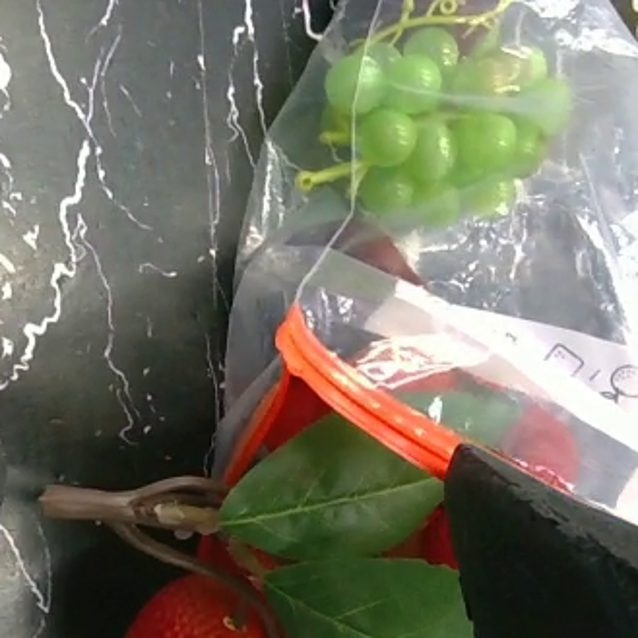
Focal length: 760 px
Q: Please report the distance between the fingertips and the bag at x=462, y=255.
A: About 10.3 centimeters from the bag at x=462, y=255.
